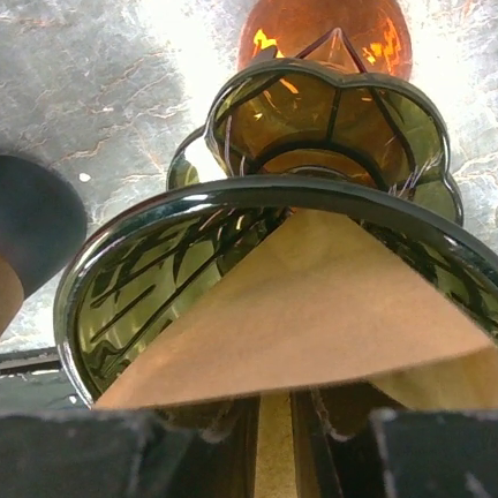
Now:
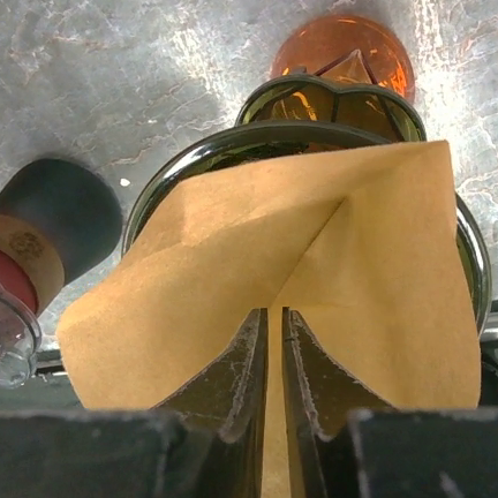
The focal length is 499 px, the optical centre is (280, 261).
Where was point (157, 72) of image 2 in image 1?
[107, 52]
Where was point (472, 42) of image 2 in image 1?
[474, 5]
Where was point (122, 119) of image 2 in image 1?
[73, 108]
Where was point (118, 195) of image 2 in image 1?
[78, 191]
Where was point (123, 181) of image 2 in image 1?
[83, 176]
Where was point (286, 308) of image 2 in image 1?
moved
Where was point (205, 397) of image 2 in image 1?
on the gripper
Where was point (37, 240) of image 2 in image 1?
out of view
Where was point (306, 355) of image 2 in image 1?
on the gripper
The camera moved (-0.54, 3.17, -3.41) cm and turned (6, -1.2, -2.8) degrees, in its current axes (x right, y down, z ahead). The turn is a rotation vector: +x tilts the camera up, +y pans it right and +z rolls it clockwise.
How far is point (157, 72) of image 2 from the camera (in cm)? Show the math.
Match in image 1: (107, 52)
Lens distortion: small
With the camera's turn undone = (107, 52) rotated by (-6, 1.2, 2.8) degrees = (134, 105)
Parallax in y = 105 - 72 = 33 px
Pixels from centre = 105 - 261 = -156 px
Depth = (focal length · move down - pixels from centre · move ahead) / parallax = (499 · 3.17 - (-156) · (-3.41)) / 33 = (1581.83 - 531.96) / 33 = 1049.87 / 33 = 31.8 cm
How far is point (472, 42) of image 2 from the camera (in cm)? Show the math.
Match in image 1: (474, 5)
Lens distortion: small
With the camera's turn undone = (474, 5) rotated by (-6, 1.2, 2.8) degrees = (488, 75)
Parallax in y = 75 - 42 = 33 px
Pixels from centre = 75 - 261 = -186 px
Depth = (focal length · move down - pixels from centre · move ahead) / parallax = (499 · 3.17 - (-186) · (-3.41)) / 33 = (1581.83 - 634.26) / 33 = 947.57 / 33 = 28.7 cm
